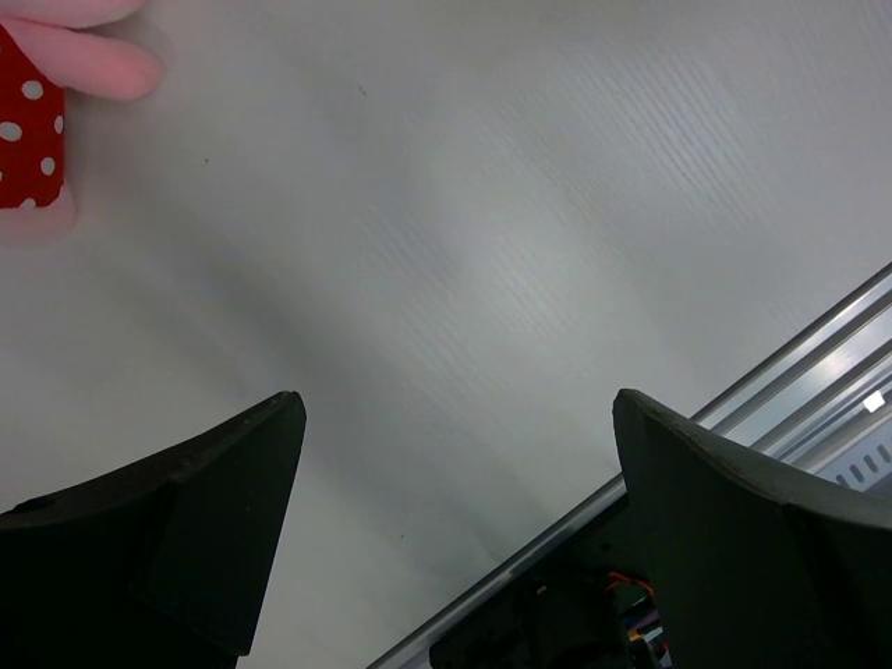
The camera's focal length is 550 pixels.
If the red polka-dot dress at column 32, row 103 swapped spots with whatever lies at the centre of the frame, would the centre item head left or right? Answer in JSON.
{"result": "left"}
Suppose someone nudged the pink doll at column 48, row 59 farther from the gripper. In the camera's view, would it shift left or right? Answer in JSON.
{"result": "left"}
